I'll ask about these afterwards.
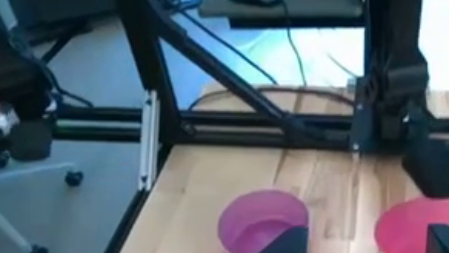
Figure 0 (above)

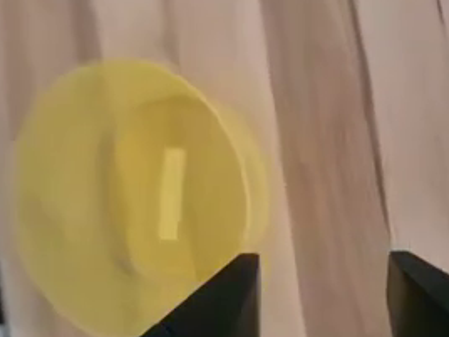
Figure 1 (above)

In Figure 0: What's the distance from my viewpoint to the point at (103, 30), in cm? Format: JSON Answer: {"value_cm": 341.8}
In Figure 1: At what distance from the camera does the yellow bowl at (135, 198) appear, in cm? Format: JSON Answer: {"value_cm": 28.0}
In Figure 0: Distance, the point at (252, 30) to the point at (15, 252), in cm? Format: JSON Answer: {"value_cm": 126.4}
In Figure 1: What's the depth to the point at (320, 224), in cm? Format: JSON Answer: {"value_cm": 23.7}
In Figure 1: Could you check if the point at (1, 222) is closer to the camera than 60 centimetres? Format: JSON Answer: {"value": true}
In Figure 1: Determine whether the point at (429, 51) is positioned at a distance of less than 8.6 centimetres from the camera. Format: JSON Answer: {"value": false}
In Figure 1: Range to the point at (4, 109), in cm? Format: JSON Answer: {"value_cm": 31.6}
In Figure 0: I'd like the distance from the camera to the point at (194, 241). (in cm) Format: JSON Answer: {"value_cm": 70.1}
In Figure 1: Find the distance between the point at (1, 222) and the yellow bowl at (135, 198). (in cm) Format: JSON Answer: {"value_cm": 9.3}
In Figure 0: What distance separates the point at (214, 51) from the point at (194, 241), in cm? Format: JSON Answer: {"value_cm": 29.4}
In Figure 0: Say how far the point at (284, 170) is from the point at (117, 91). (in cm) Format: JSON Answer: {"value_cm": 207.5}
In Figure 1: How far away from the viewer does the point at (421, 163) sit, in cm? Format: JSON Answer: {"value_cm": 21.6}
